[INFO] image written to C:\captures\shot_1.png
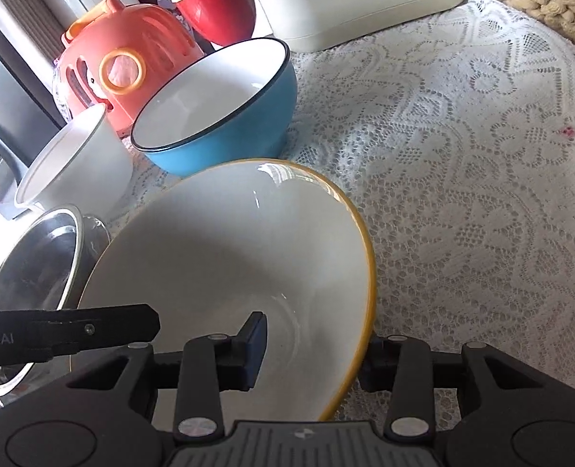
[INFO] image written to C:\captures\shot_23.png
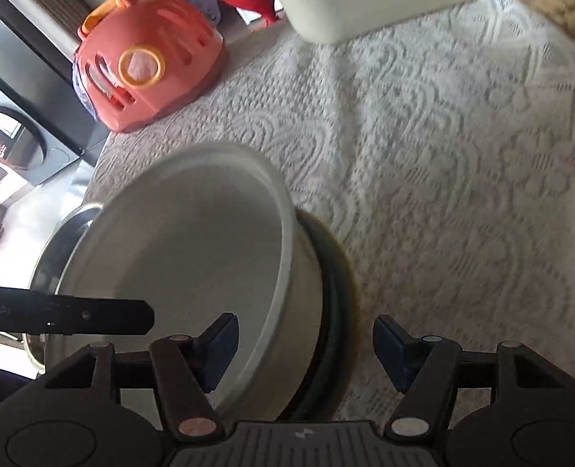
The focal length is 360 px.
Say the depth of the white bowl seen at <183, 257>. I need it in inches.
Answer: about 7.2 inches
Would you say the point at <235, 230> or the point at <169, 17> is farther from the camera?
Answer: the point at <169, 17>
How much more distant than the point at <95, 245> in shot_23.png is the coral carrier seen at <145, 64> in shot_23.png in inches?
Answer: about 8.5 inches
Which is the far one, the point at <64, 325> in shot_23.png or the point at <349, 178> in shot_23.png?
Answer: the point at <349, 178> in shot_23.png
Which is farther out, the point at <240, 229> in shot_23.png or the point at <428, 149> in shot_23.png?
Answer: the point at <428, 149> in shot_23.png
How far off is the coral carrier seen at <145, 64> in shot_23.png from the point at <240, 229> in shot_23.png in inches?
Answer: about 12.6 inches
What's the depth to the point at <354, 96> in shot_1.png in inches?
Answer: about 11.5 inches
